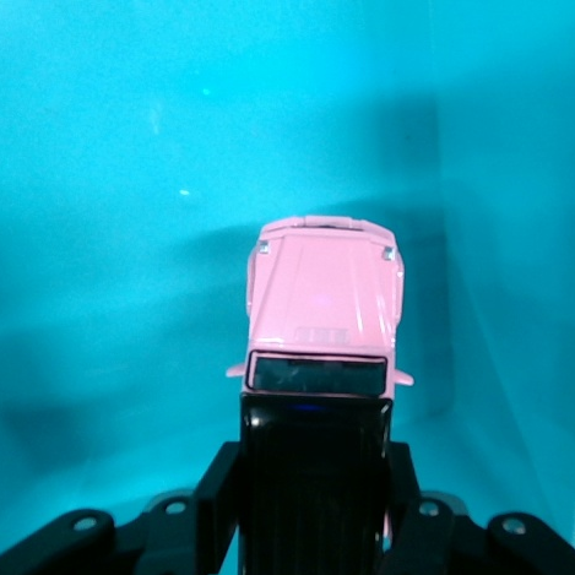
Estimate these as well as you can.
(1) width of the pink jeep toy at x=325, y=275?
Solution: 4.9 cm.
